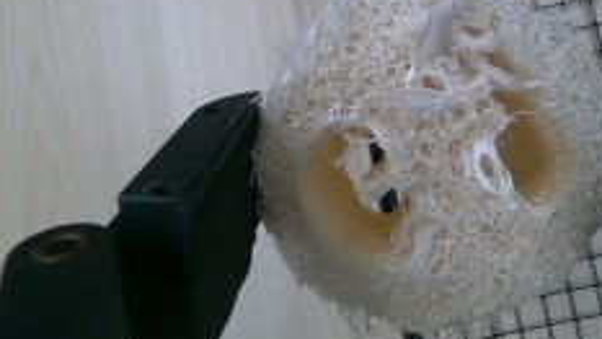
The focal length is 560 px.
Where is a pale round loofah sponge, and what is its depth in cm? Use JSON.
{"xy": [437, 102], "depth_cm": 7.4}
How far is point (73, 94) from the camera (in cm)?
28.5
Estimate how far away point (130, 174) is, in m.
0.28
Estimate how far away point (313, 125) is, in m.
0.08
